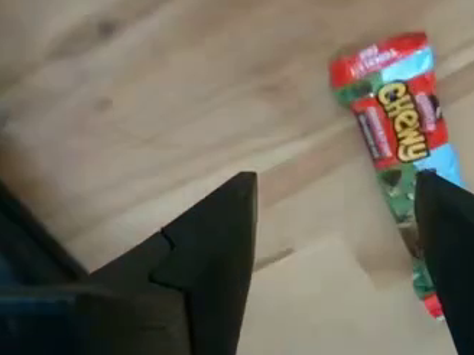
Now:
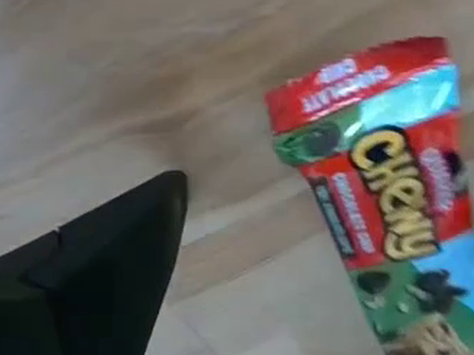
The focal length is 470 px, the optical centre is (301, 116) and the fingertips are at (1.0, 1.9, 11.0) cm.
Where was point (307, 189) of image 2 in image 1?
[353, 120]
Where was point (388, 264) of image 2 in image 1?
[400, 165]
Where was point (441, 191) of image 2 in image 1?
[428, 119]
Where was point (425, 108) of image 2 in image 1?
[417, 70]
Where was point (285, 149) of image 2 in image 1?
[341, 95]
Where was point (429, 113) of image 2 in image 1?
[420, 72]
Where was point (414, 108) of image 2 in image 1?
[411, 70]
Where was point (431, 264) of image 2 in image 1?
[425, 164]
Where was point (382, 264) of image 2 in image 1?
[396, 164]
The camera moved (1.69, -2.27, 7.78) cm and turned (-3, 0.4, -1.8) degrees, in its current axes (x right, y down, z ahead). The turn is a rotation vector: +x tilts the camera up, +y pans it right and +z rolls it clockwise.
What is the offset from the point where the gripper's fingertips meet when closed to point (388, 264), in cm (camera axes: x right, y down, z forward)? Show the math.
Same point in image 1: (400, 165)
Lens distortion: small
Without the rotation = (400, 165) rotated by (3, -0.4, 1.8) degrees = (395, 143)
Shift in y = 143 - 264 = -121 px
Pixels from centre = 143 - 116 = 27 px
Depth = (focal length · move down - pixels from centre · move ahead) / shift = (470 · (-2.27) - 27 · 7.78) / (-121) = (-1066.9 - 210.06) / (-121) = -1276.96 / (-121) = 10.6 cm
Right of the camera = (x - centre x) · depth / focal length = (388 - 301) · 10.6 / 470 = 2.0 cm
Down from the camera = (y - centre y) · depth / focal length = (264 - 116) · 10.6 / 470 = 3.3 cm
From the fingertips = (right, down, depth) - fingertips = (2.0, 3.3, 10.6) - (1.0, 1.9, 11.0) = (1.0, 1.4, -0.4) cm
Would closing now pinch that exact spot? maybe
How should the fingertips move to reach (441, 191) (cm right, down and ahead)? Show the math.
Same point in image 1: (428, 119)
Lens distortion: small
Without the rotation = (428, 119) rotated by (3, -0.4, 1.8) degrees = (425, 98)
Shift in y = 98 - 191 = -93 px
Pixels from centre = 98 - 116 = -18 px
Depth = (focal length · move down - pixels from centre · move ahead) / shift = (470 · (-2.27) - (-18) · 7.78) / (-93) = (-1066.9 - (-140.04)) / (-93) = -926.86 / (-93) = 10.0 cm
Right of the camera = (x - centre x) · depth / focal length = (441 - 301) · 10.0 / 470 = 3.0 cm
Down from the camera = (y - centre y) · depth / focal length = (191 - 116) · 10.0 / 470 = 1.6 cm
From the fingertips = (right, down, depth) - fingertips = (3.0, 1.6, 10.0) - (1.0, 1.9, 11.0) = (2.0, -0.3, -1.0) cm
Would closing now pinch that exact spot? yes
